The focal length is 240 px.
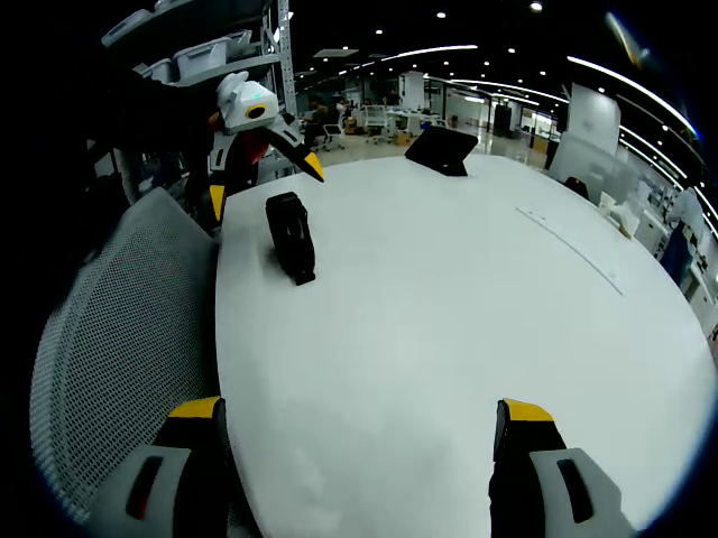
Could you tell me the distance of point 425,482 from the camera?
12.0cm

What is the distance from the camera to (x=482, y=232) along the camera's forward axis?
34.5 cm

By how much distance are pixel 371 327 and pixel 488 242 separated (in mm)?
236

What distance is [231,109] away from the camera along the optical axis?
0.656 feet

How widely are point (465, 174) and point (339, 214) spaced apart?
15.81 inches

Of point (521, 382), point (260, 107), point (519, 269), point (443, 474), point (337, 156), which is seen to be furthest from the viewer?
point (337, 156)

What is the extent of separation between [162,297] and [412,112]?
4820mm

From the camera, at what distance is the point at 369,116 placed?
350.6cm

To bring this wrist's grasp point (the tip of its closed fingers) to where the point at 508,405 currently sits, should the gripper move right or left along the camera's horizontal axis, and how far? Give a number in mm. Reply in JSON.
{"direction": "right", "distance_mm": 68}

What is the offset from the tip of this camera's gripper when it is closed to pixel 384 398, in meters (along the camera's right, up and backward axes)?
(0.014, -0.029, -0.048)

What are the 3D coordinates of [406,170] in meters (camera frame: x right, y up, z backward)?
(0.120, 0.301, -0.570)

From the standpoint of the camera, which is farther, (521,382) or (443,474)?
(521,382)

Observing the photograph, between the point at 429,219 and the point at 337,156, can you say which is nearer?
the point at 429,219

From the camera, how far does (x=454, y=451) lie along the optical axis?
0.135 metres

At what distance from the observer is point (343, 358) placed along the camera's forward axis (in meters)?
0.201

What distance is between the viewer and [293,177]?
0.567 metres

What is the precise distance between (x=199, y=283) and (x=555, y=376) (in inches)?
17.73

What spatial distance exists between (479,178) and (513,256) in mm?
371

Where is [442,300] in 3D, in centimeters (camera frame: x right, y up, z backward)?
(8.7, -1.8, -24.4)

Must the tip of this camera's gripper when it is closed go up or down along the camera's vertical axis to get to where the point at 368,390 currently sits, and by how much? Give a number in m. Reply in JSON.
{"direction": "down", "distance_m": 0.024}

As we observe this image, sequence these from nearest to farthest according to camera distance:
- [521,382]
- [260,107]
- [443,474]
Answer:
[443,474] < [521,382] < [260,107]

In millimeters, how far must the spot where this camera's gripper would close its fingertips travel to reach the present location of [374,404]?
55

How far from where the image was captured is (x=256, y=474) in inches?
4.85

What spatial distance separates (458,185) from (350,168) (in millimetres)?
289

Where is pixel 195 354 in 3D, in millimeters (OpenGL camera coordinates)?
(-183, -78, -208)

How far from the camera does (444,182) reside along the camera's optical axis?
1.682 feet
